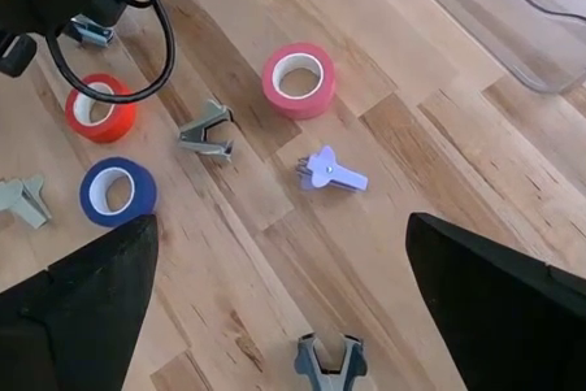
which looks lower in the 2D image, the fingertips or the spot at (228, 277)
the spot at (228, 277)
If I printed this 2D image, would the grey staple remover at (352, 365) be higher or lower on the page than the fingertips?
lower
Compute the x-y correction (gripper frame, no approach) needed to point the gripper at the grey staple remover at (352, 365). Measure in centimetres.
right by 6.2 centimetres; down by 18.6 centimetres
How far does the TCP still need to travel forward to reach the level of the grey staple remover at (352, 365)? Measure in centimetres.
12.9 centimetres
